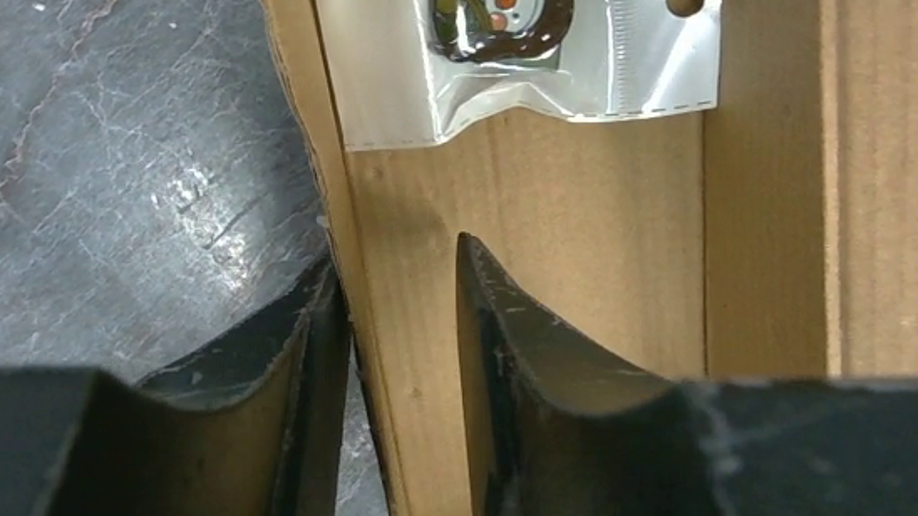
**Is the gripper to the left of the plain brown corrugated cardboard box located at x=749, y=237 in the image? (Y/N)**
Y

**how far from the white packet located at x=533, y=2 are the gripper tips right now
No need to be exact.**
Estimated at 6 centimeters.

